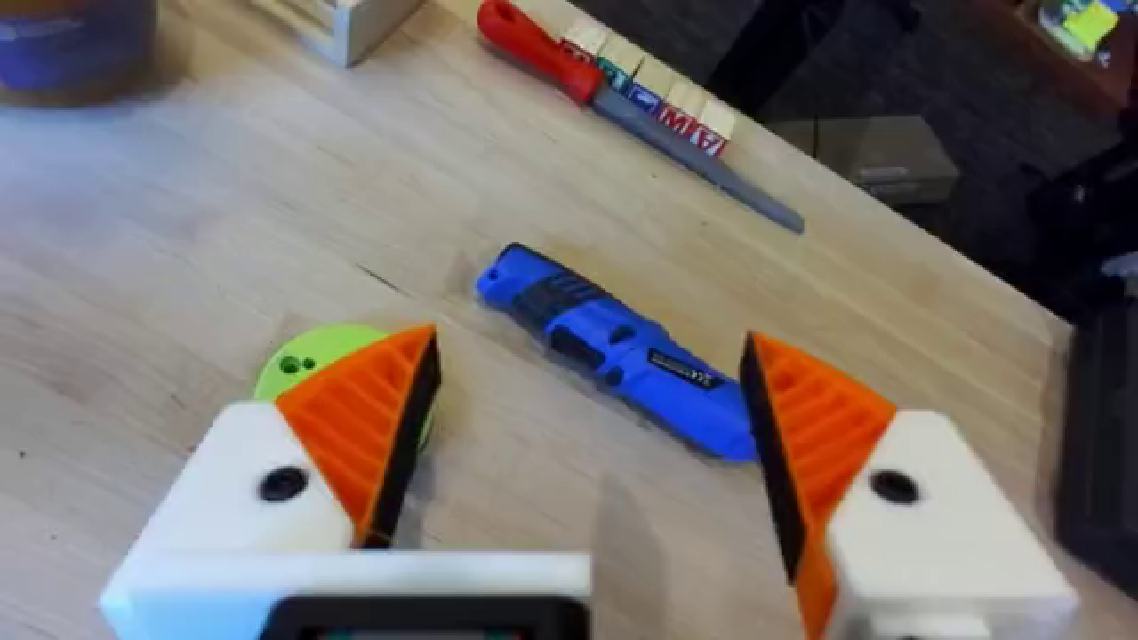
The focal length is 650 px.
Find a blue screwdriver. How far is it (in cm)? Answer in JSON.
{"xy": [612, 347], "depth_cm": 38.4}
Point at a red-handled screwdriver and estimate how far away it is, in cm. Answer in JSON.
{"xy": [553, 52], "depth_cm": 49.0}
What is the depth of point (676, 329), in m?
0.453
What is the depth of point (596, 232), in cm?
46.5
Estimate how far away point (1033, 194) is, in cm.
231.0
